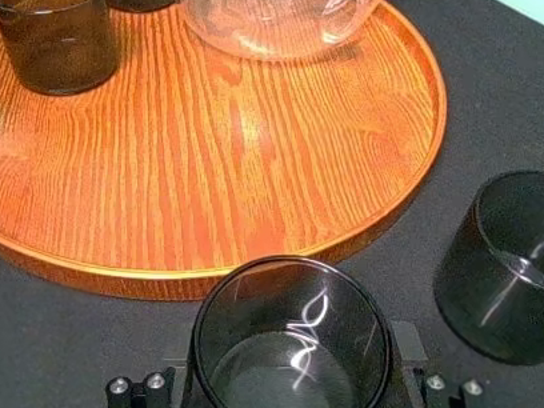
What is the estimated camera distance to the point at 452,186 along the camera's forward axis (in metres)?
0.299

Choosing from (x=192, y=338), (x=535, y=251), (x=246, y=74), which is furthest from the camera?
(x=246, y=74)

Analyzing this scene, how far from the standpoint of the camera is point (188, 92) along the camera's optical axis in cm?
33.8

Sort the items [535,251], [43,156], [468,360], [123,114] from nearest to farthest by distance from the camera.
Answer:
1. [468,360]
2. [535,251]
3. [43,156]
4. [123,114]

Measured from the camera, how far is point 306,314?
208mm

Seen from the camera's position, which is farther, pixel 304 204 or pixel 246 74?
pixel 246 74

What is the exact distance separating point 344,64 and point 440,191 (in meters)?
0.123

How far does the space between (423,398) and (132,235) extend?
6.34 inches

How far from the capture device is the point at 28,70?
313 mm

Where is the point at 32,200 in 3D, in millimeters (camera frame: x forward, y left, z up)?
(272, 124, 2)

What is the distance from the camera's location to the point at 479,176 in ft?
1.003

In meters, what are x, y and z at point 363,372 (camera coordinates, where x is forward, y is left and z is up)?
(0.192, -0.033, -0.061)

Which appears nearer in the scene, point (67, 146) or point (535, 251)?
point (535, 251)

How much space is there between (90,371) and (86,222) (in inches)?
3.04

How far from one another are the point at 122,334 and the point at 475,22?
1.186ft

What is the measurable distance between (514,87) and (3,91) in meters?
0.341

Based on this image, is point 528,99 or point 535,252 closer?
point 535,252

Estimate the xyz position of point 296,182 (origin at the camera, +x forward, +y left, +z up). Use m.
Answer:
(0.291, -0.014, 0.012)

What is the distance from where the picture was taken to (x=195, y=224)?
0.883 ft

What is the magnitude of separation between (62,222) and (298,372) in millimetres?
141

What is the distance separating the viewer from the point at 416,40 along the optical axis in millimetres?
366

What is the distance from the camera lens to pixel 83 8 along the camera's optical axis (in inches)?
11.67

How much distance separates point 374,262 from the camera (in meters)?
0.264
